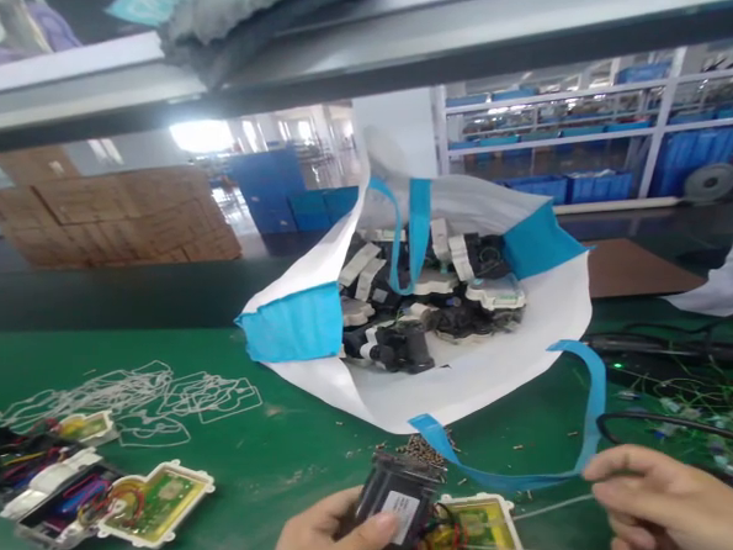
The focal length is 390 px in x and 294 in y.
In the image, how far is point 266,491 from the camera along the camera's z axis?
1.145 ft

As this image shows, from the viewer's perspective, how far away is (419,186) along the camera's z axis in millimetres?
457

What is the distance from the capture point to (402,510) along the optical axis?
0.21 m

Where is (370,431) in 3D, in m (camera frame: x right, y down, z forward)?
(0.003, 0.240, 0.415)

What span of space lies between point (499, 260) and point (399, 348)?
21.5 cm

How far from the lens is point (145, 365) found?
0.68 m

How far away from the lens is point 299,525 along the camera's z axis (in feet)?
0.69

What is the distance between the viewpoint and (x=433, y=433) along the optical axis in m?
0.33

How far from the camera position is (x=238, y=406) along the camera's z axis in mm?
513

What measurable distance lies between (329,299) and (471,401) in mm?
196

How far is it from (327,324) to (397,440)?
196mm

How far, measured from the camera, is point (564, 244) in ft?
1.50

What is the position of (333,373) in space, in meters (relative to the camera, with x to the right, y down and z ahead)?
(-0.031, 0.121, 0.348)

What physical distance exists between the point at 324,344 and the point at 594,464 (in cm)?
25.0

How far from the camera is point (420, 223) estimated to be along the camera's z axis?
18.22 inches

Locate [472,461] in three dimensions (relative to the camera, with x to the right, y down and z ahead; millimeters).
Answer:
(107, 249, 348)
